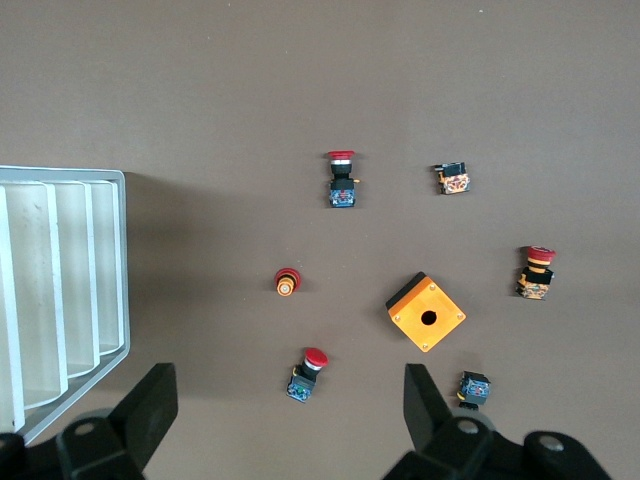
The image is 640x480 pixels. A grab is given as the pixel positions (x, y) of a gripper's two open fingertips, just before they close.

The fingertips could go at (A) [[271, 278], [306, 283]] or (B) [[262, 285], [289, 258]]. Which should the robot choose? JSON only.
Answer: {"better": "A", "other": "slips"}

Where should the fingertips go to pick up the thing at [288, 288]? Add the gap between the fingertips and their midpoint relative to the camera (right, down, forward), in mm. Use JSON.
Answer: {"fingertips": [[274, 295], [299, 267]], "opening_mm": 57, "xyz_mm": [-52, 54, 571]}

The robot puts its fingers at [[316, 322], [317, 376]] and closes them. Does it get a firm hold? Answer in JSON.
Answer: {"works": false, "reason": "finger_hits_object"}

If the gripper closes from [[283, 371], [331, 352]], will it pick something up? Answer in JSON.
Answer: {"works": true}

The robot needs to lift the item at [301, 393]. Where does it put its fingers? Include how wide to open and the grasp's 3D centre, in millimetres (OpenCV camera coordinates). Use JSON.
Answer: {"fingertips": [[289, 362], [322, 378]], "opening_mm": 58, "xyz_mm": [-26, 197, 606]}

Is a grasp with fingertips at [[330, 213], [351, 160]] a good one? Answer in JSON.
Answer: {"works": false, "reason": "finger_hits_object"}

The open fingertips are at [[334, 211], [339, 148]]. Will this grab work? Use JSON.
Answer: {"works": true}

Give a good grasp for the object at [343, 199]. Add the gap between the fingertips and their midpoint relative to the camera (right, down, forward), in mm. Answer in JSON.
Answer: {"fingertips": [[323, 180], [359, 179]], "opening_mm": 52, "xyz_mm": [26, -92, 555]}

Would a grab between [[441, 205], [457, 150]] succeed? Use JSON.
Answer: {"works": true}

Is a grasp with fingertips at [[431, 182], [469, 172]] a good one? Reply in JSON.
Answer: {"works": true}

